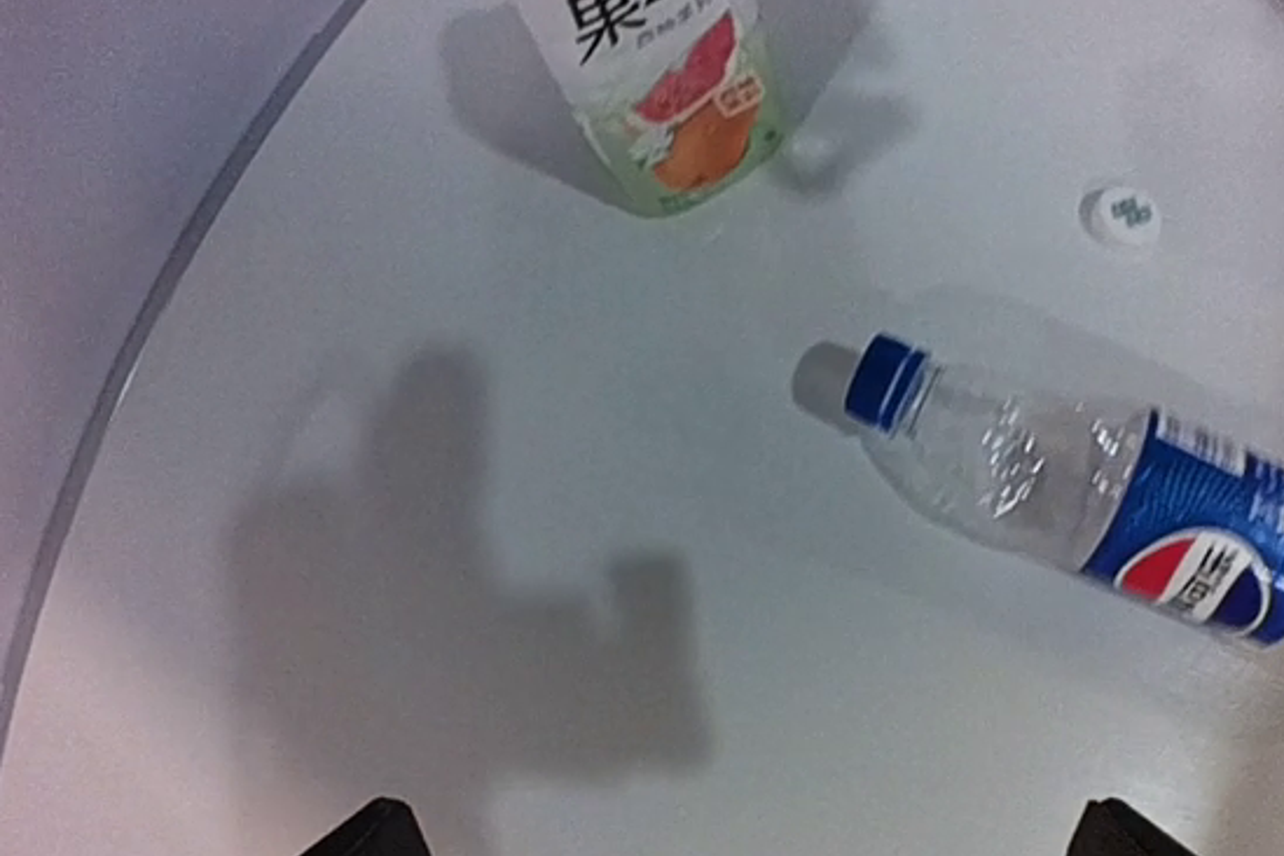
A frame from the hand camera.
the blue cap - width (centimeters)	2.2
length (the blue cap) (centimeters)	3.0
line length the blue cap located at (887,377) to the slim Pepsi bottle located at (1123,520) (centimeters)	8.8
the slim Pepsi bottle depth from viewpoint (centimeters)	22.3
